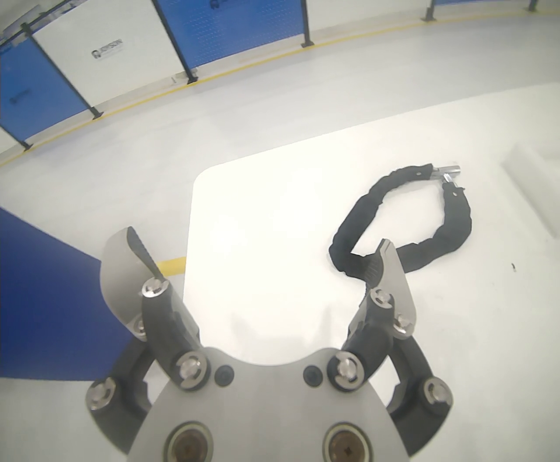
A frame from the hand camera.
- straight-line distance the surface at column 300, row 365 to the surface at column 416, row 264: 29.1 cm
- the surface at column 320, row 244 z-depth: 34.0 cm
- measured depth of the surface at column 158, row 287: 7.8 cm
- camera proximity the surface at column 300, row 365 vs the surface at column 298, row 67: the surface at column 300, row 365
